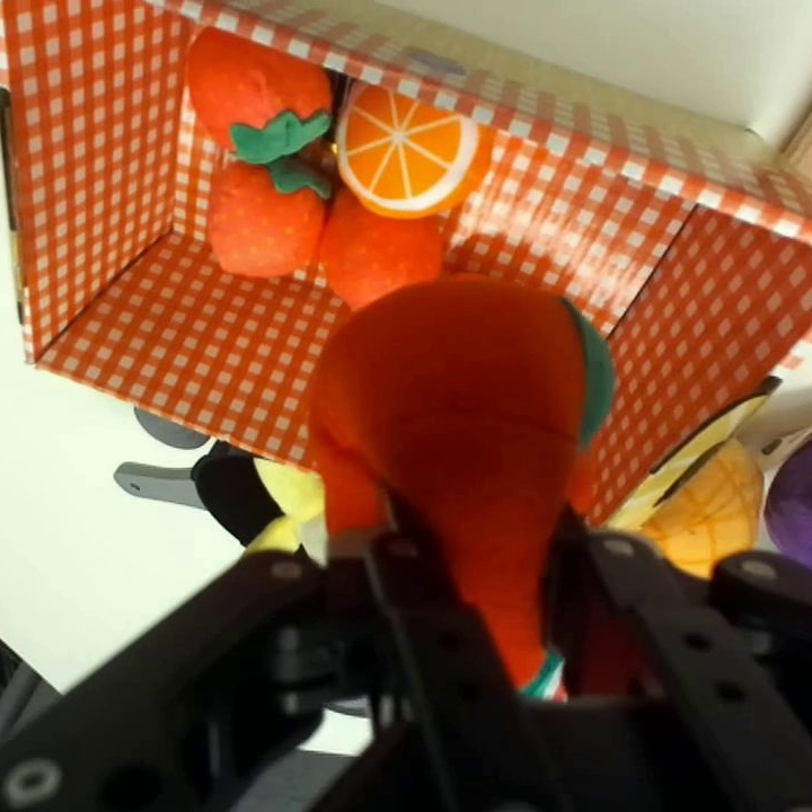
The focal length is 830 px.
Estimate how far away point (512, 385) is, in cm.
15.5
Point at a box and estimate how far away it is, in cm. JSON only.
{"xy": [641, 210], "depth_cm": 32.2}
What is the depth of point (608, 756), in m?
0.09
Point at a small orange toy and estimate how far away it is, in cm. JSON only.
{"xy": [270, 199], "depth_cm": 33.0}
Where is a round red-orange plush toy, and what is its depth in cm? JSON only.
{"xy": [259, 91], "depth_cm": 29.1}
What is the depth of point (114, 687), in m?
0.10
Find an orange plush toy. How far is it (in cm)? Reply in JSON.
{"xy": [455, 390], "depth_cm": 15.4}
